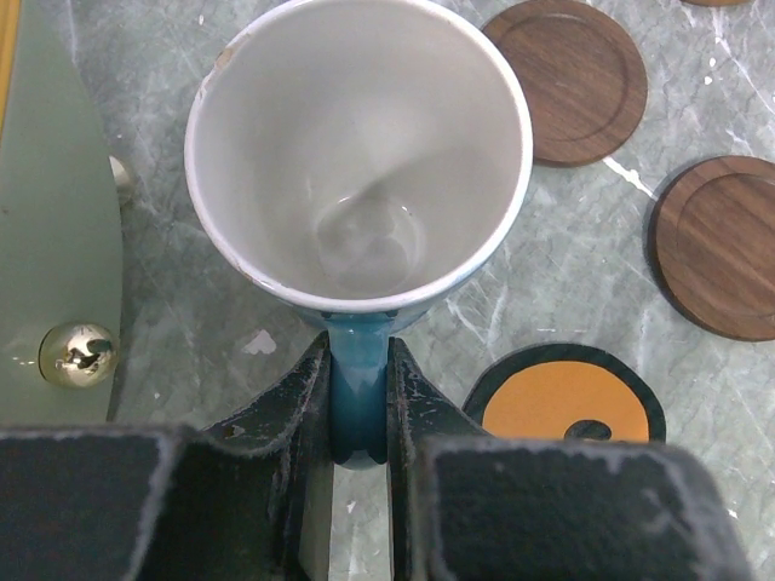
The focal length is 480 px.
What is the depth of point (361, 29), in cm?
12.5
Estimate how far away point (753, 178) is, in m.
0.228
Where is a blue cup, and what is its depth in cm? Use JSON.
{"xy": [359, 151], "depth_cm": 16.3}
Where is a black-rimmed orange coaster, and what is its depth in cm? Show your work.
Location: (558, 390)
Opposite edges: (474, 389), (653, 394)
Span in pixels = sqrt((653 - 474)^2 + (394 - 389)^2) = 179 px
Real span ≈ 8.2 cm
Distance from the camera = focal length * real span / span in pixels = 480 * 8.2 / 179 = 22.0 cm
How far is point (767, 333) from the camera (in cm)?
21.7
